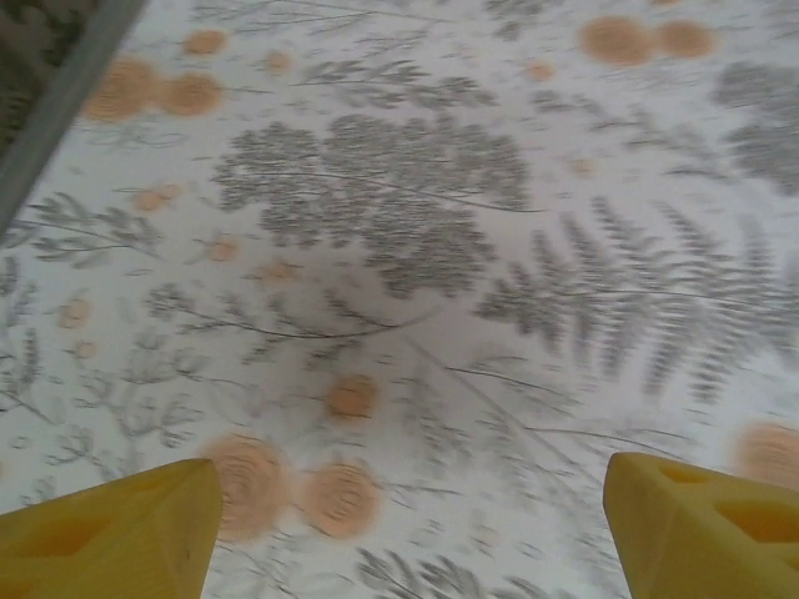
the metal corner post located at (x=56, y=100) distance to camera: 26.1 centimetres
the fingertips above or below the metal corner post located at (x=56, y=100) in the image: Below
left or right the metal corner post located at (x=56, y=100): Left
